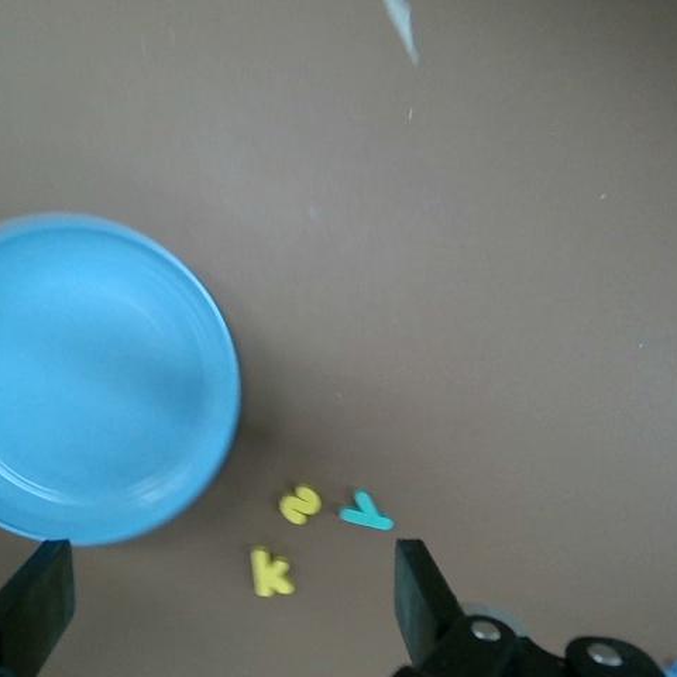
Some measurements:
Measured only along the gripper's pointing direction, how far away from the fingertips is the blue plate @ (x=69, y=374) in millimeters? Approx. 181mm.
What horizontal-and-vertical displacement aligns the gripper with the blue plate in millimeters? Left 115mm; up 28mm.
